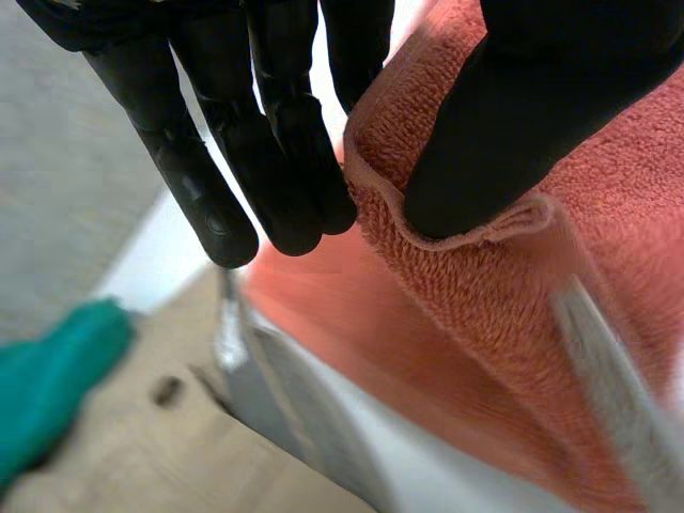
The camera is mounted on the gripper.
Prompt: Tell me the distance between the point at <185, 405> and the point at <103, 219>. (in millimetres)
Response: About 478 mm.

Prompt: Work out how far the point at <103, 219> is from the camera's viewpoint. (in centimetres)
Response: About 61.5 cm.

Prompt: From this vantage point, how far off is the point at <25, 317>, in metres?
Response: About 0.587 m.

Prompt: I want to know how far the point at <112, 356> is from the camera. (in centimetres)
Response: About 34.5 cm.

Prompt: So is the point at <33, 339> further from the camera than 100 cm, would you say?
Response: No.

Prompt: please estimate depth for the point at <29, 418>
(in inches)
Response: About 12.1 in.

